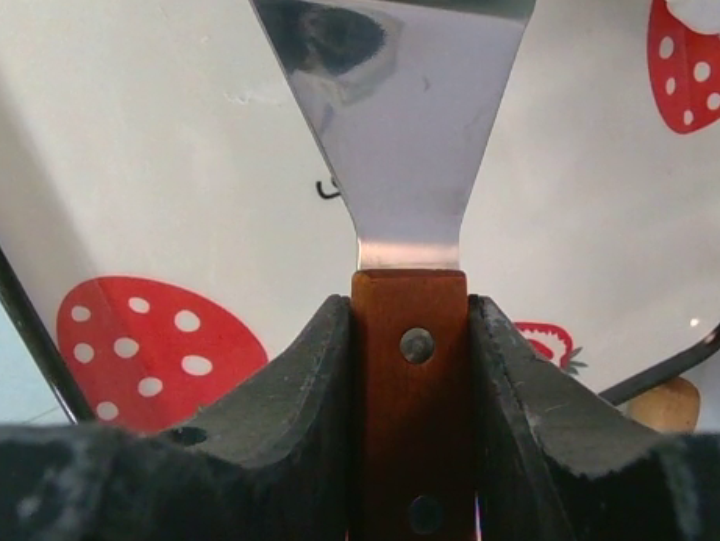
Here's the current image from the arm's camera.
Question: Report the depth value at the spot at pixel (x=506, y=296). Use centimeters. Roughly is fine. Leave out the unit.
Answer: 26

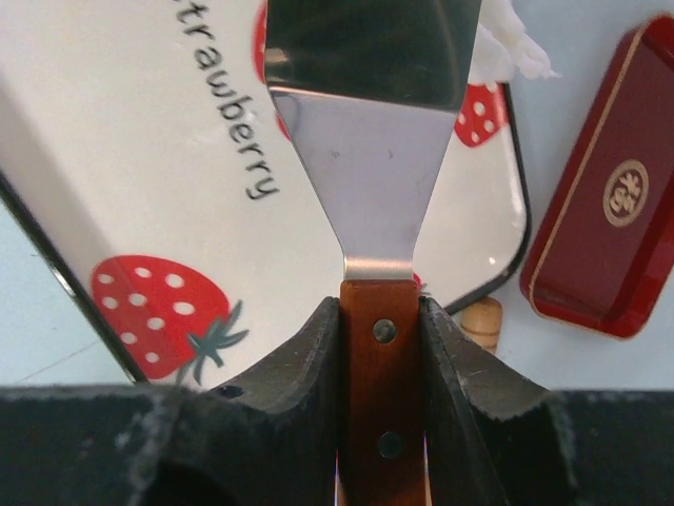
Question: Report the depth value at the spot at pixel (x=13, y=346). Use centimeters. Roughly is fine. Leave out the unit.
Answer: 24

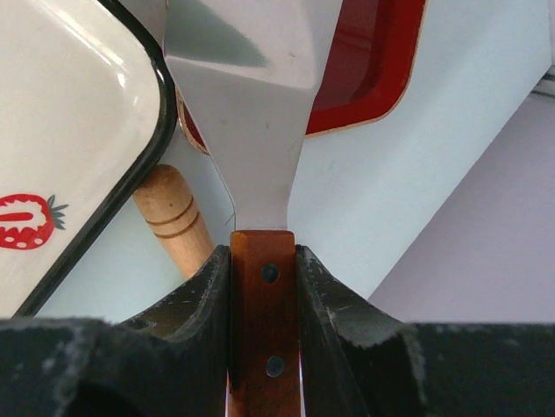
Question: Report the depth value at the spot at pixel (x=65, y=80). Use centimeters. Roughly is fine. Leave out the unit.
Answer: 16

